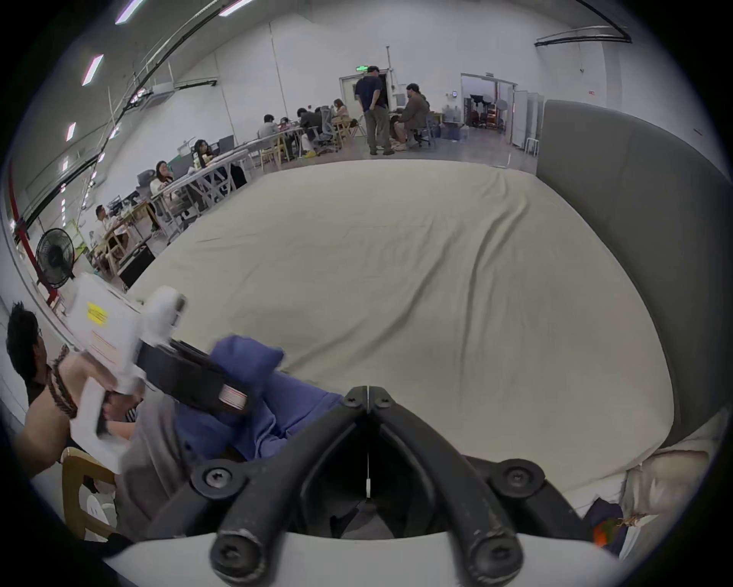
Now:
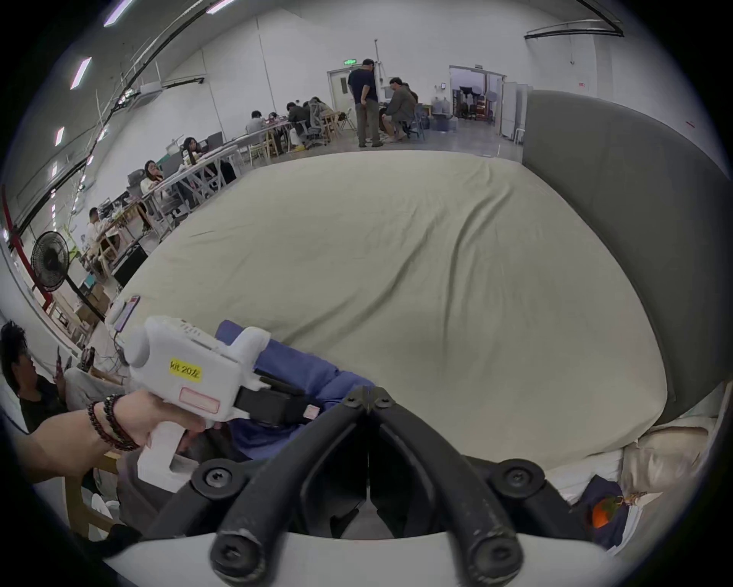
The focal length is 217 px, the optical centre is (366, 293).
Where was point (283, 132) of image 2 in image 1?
[295, 137]
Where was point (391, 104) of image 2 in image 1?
[405, 112]
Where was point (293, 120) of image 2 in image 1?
[304, 126]
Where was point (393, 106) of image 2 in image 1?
[407, 114]
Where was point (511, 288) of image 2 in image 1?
[530, 312]
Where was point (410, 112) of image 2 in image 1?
[422, 120]
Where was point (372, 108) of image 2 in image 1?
[381, 115]
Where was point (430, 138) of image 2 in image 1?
[441, 147]
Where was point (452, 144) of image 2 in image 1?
[463, 153]
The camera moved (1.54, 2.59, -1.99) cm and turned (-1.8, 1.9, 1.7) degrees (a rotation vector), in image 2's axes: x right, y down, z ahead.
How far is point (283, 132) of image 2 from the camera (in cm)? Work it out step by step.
Same point in image 1: (295, 137)
Lens distortion: too large to triangulate
Depth ~ 392.4 cm
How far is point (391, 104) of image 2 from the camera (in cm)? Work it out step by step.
Same point in image 1: (405, 112)
Lens distortion: too large to triangulate
Depth ~ 283.6 cm
